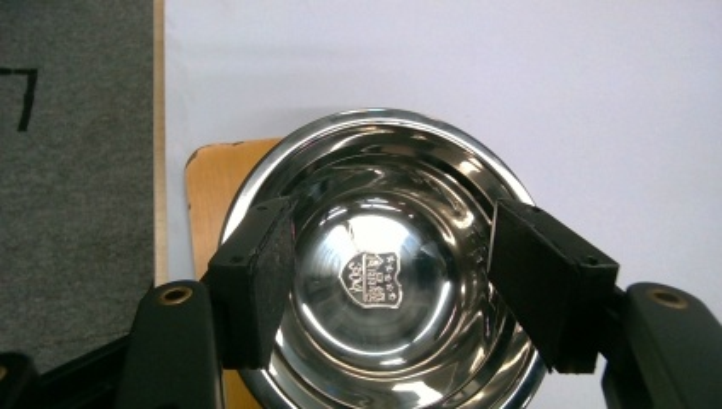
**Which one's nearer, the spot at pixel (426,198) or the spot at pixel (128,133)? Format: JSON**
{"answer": "spot at pixel (426,198)"}

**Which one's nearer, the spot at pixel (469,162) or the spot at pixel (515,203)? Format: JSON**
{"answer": "spot at pixel (515,203)"}

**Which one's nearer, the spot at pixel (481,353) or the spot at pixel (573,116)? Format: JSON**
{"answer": "spot at pixel (481,353)"}

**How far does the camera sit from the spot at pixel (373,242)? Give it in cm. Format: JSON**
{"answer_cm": 18.7}

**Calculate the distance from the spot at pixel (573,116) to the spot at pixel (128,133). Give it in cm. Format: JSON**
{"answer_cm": 93.3}

